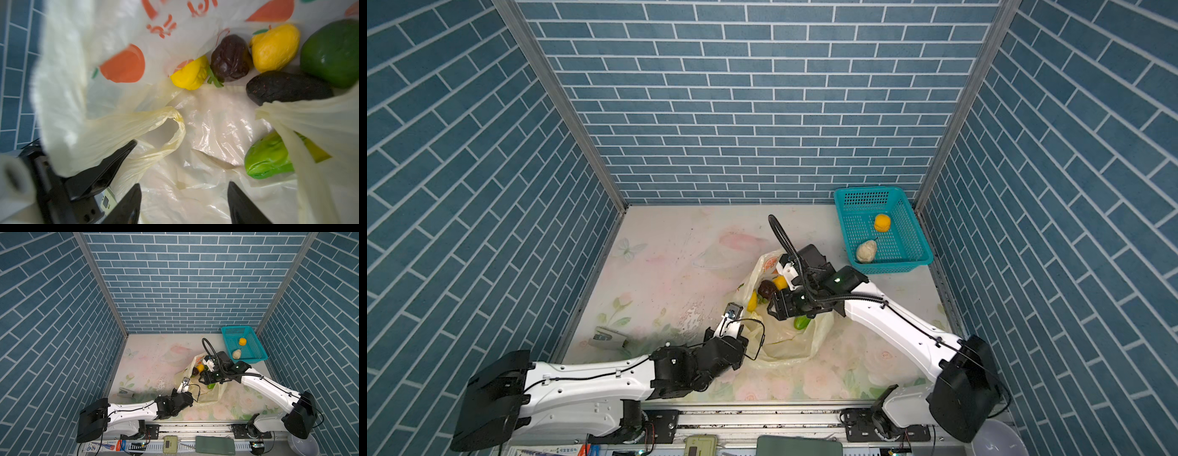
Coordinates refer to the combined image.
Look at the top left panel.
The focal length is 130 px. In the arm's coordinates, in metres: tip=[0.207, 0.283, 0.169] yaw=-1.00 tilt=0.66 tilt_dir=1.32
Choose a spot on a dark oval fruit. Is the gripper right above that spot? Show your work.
Dark oval fruit: at (287, 87)
Spot straight below the gripper: (219, 147)
Offset right in the image ≈ 0.086 m
Offset up in the image ≈ 0.082 m
Image right, in the arm's axes = (cos(yaw), sin(yaw)) = (cos(-1.00), sin(-1.00)) = (0.540, -0.841)
Image up, in the arm's axes = (-sin(yaw), cos(yaw)) = (0.841, 0.540)
Move = offset right × image right + offset up × image up = 0.086 × (0.540, -0.841) + 0.082 × (0.841, 0.540) = (0.115, -0.028) m
New position = tip + move = (0.207, 0.283) + (0.115, -0.028) = (0.322, 0.255) m
Length of the move = √(0.115² + (-0.028)²) = 0.118 m
Lined up (within 0.02 m)? 0.118 ≥ 0.02, so no
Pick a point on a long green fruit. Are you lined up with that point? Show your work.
Long green fruit: at (268, 161)
Spot straight below the gripper: (219, 147)
Offset right in the image ≈ 0.065 m
Offset up in the image ≈ 0.001 m
Image right, in the arm's axes = (cos(yaw), sin(yaw)) = (cos(-1.00), sin(-1.00)) = (0.540, -0.841)
Image up, in the arm's axes = (-sin(yaw), cos(yaw)) = (0.841, 0.540)
Move = offset right × image right + offset up × image up = 0.065 × (0.540, -0.841) + 0.001 × (0.841, 0.540) = (0.036, -0.054) m
New position = tip + move = (0.207, 0.283) + (0.036, -0.054) = (0.243, 0.229) m
Length of the move = √(0.036² + (-0.054)²) = 0.065 m
Lined up (within 0.02 m)? 0.065 ≥ 0.02, so no
